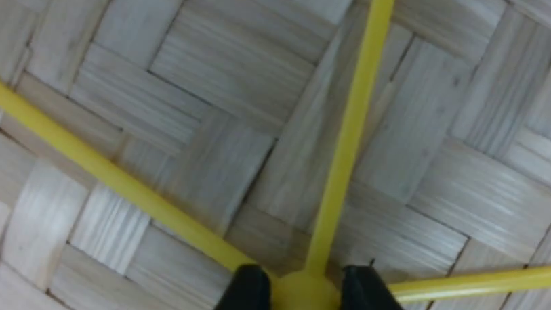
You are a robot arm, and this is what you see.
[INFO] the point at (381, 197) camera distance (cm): 12.6
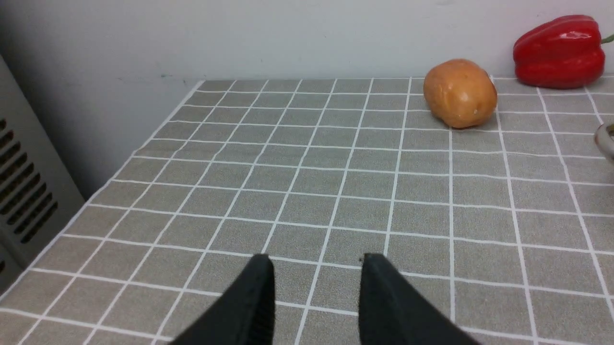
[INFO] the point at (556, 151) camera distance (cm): 37.0
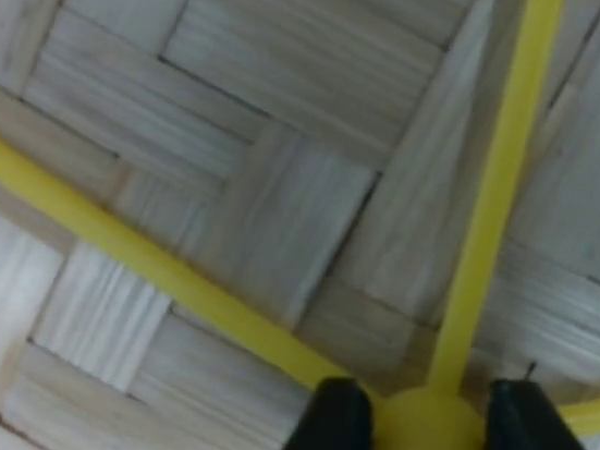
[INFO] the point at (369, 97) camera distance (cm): 12.3
